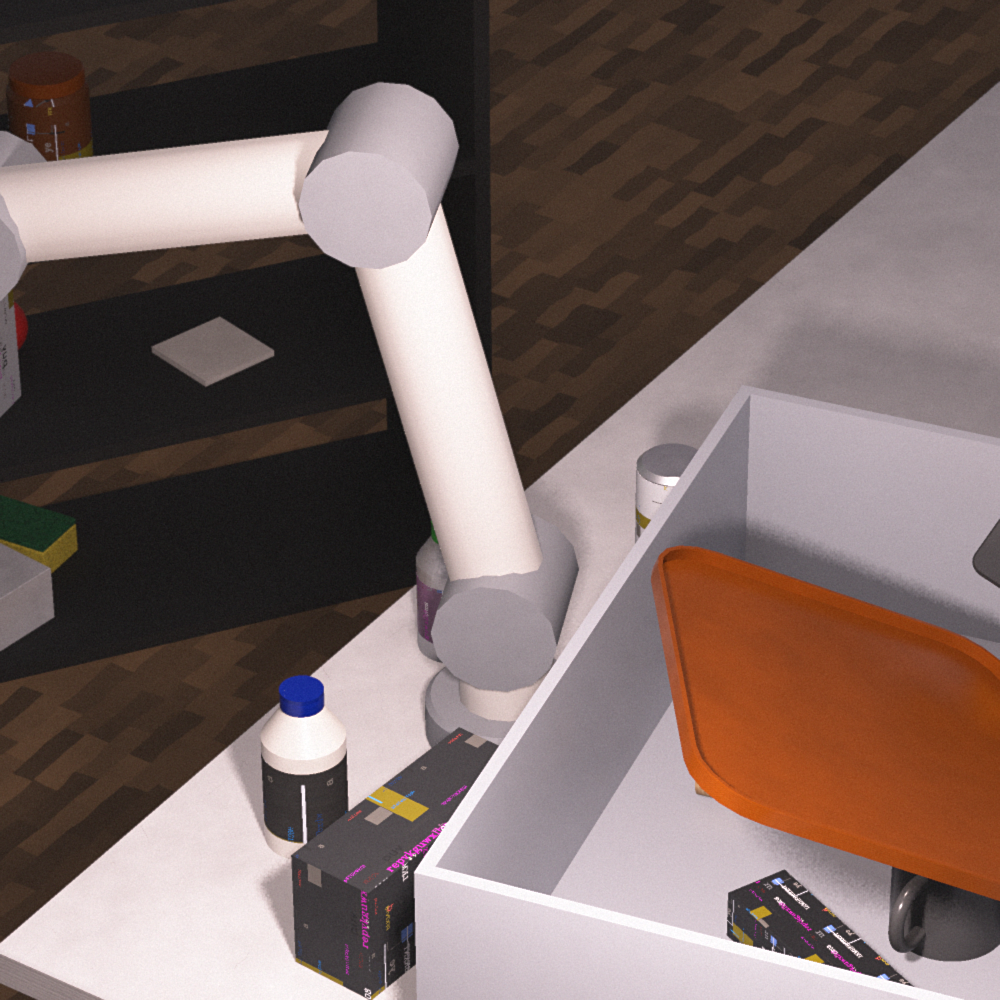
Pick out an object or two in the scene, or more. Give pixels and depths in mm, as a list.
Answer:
- bottle [302,767]: 2856 mm

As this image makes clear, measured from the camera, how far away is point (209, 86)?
4.138 meters

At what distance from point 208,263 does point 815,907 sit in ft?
6.961

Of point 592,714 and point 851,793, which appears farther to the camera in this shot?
point 592,714

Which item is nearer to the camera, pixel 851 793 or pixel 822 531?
pixel 851 793

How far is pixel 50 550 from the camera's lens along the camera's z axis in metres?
4.230

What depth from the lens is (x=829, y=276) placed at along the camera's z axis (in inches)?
139.26

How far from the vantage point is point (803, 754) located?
2687 millimetres

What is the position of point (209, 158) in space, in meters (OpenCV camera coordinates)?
(-0.190, -0.223, 2.805)

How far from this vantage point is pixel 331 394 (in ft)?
13.443

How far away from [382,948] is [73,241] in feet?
1.678

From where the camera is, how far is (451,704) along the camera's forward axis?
2.988 metres

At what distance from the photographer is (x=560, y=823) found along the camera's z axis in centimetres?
285.0

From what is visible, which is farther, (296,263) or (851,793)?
(296,263)

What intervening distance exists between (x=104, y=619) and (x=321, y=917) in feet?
4.738

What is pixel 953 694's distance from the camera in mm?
2846

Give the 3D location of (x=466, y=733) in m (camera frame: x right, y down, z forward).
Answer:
(-0.022, 0.156, 2.867)

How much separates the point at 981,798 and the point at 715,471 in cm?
39.2
